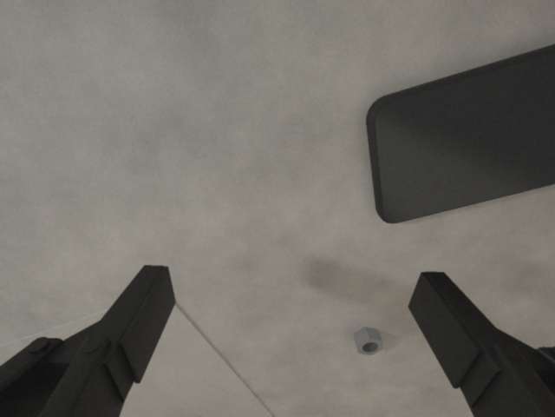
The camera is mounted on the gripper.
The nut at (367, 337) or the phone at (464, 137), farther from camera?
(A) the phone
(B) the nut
(B) the nut
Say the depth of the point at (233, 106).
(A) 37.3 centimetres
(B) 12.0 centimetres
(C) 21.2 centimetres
(B) 12.0 centimetres
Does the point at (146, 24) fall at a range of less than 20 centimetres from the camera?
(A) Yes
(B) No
(A) Yes
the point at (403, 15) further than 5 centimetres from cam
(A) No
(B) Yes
(B) Yes
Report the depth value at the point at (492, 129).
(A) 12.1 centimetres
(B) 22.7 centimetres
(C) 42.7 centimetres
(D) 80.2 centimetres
(A) 12.1 centimetres
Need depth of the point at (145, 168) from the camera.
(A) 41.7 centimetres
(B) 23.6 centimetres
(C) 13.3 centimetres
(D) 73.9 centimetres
(C) 13.3 centimetres
